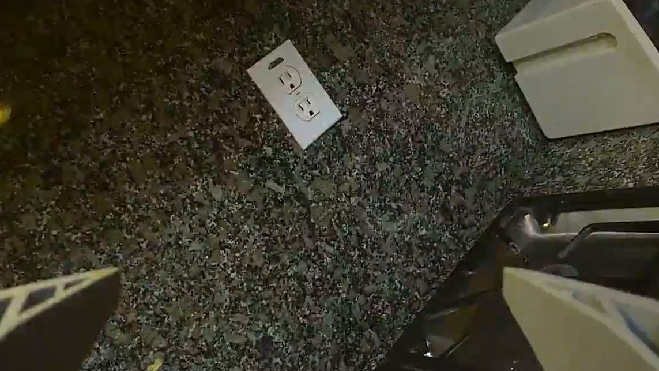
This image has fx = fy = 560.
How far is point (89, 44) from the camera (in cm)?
55.1
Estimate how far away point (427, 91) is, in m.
0.748
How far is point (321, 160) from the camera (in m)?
0.656
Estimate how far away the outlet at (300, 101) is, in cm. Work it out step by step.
Real size ≈ 11.1 cm
Opposite edges: (267, 55), (322, 133)
Size in pixels = sqrt((322 - 267)^2 + (133 - 55)^2) = 95 px
Depth = focal length * real size / size in pixels = 560 * 11.1 / 95 = 65.4 cm
